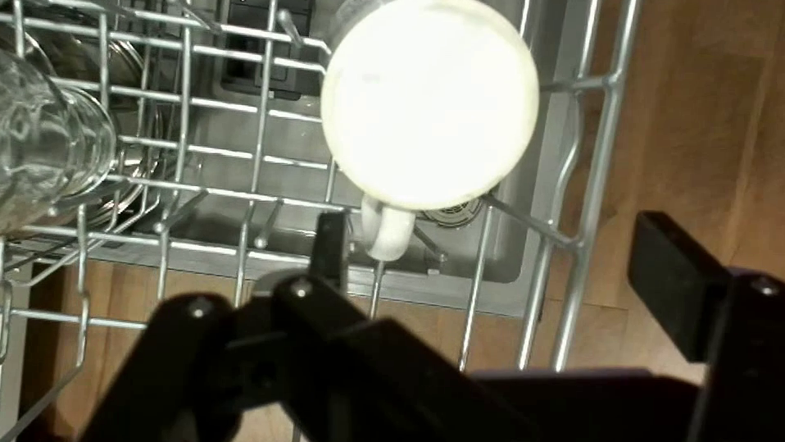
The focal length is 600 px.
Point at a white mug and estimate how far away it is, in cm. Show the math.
Position in the image: (432, 84)
Edge pixels: (328, 143), (534, 66)
Apparent size = √((534 − 328)² + (143 − 66)²) = 220 px
True size ≈ 8.0 cm
Depth = focal length × true size ÷ apparent size = 600 × 8.0 ÷ 220 = 21.8 cm
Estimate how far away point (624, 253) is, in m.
0.960
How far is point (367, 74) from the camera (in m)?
0.212
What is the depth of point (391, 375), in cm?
8.7
